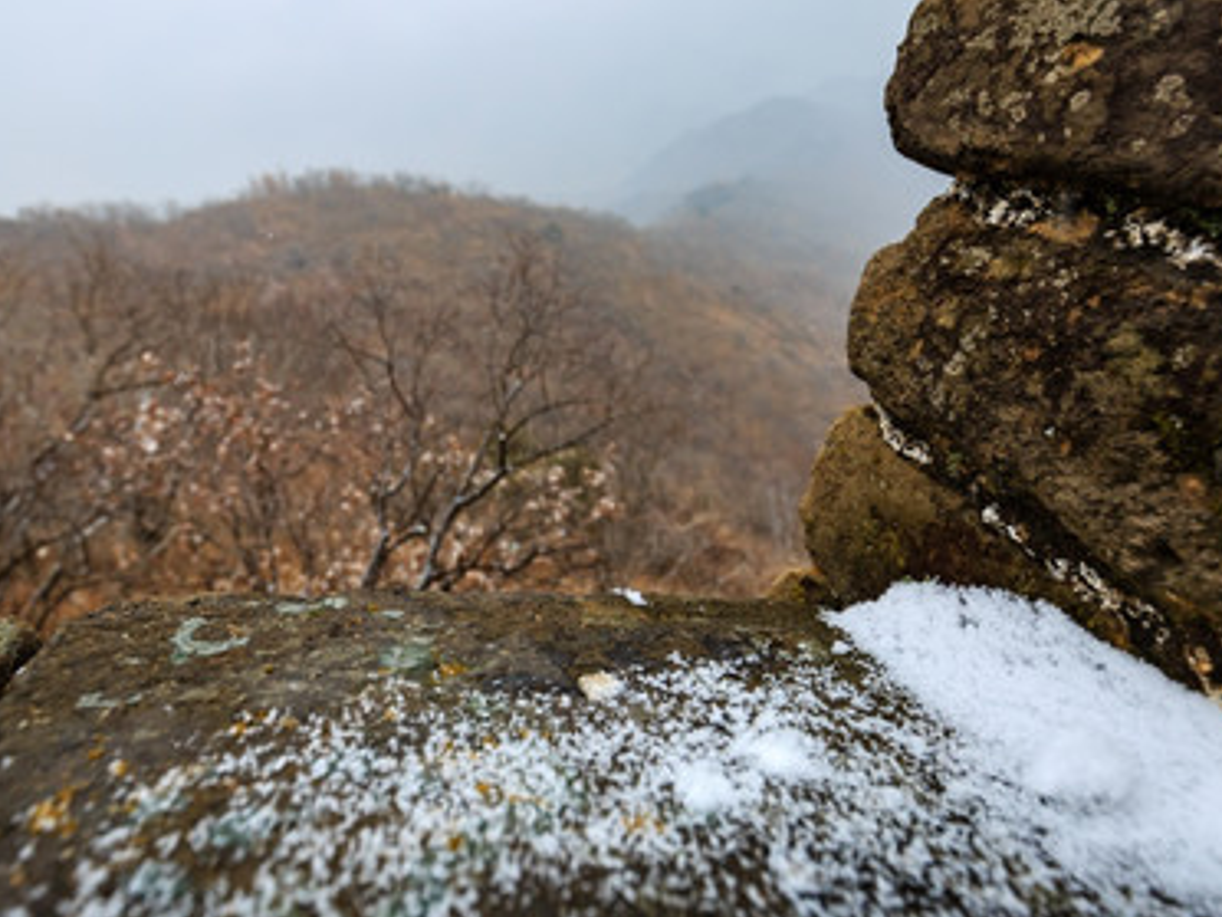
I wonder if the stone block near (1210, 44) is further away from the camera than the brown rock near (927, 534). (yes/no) No
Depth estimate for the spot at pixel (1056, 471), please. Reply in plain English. From the lens, the spot at pixel (1056, 471) is about 20.1in away.
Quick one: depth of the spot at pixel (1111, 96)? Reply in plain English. The distance between the lens and the spot at pixel (1111, 96) is 19.2in.
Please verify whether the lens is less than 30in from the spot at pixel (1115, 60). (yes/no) Yes
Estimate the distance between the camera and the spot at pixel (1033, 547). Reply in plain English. From the lens, the spot at pixel (1033, 547) is about 21.6in away.
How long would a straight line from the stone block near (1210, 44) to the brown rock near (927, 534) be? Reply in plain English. The estimated distance from the brown rock near (927, 534) to the stone block near (1210, 44) is 14.0in.
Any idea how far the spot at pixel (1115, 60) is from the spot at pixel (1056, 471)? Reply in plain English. The straight-line distance between the spot at pixel (1115, 60) and the spot at pixel (1056, 471) is 10.0in.
